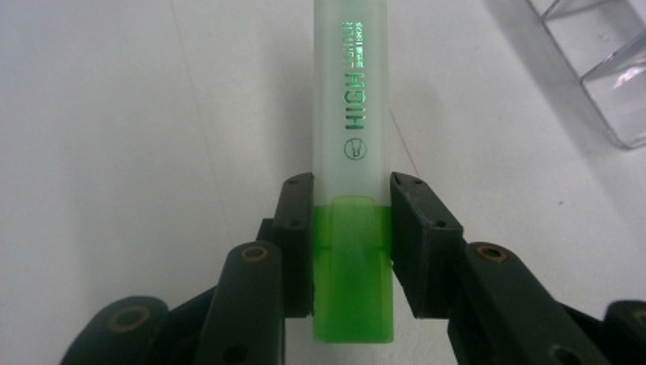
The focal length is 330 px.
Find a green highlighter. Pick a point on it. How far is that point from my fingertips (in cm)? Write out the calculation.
Where the fingertips would meet: at (348, 207), depth ~ 11.2 cm
Green highlighter: at (352, 272), depth ~ 8.1 cm
Forward = object depth - fingertip depth = 8.1 - 11.2 = -3.1 cm
Right of the fingertips ~ -0.1 cm
Down from the fingertips ~ 1.4 cm
Total distance = sqrt(forward**2 + right**2 + down**2) = sqrt((-3.1)**2 + (-0.1)**2 + 1.4**2) = 3.4 cm
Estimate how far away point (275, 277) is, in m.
0.063
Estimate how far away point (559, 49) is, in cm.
18.1
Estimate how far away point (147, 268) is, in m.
0.142
